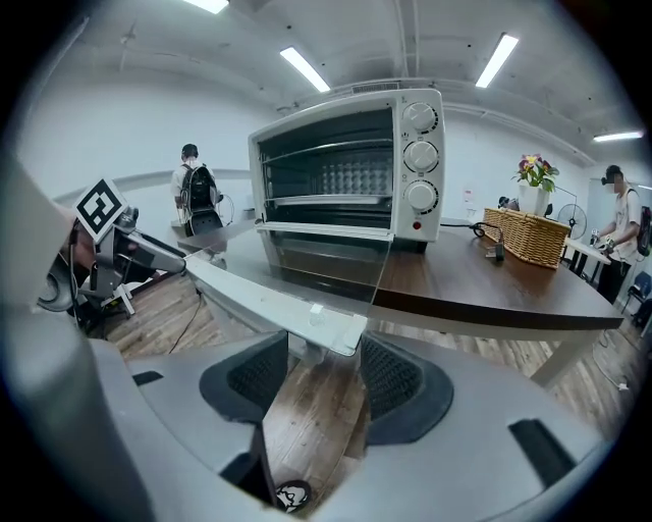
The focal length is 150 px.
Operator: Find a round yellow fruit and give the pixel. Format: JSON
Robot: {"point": null}
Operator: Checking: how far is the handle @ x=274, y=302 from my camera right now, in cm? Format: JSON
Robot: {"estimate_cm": 11.5}
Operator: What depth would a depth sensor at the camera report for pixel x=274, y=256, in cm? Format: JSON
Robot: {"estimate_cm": 18.8}
